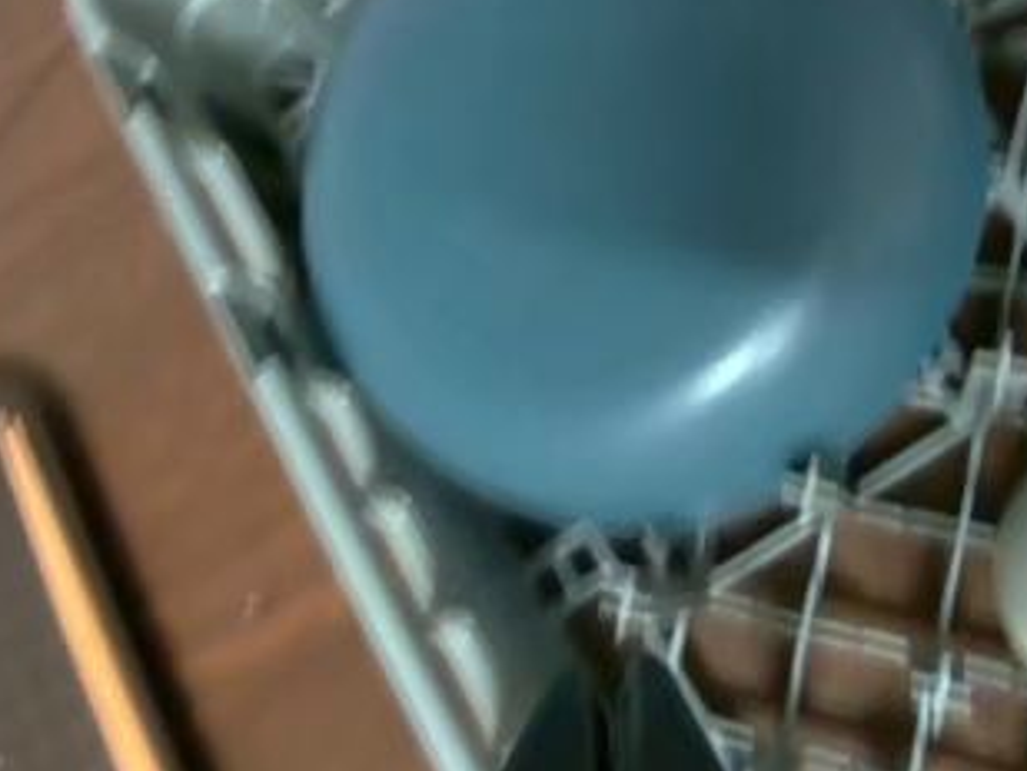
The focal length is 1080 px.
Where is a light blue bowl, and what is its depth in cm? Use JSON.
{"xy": [646, 181], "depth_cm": 26.2}
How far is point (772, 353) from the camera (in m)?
0.252
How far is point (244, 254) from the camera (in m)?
0.317
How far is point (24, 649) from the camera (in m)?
0.417
